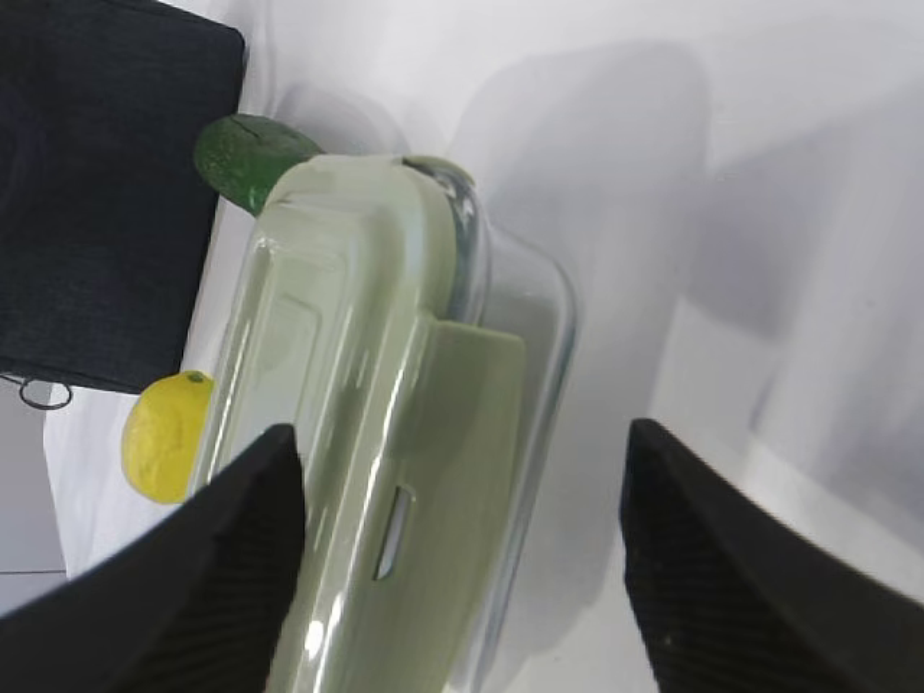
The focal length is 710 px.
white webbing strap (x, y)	Not in view.
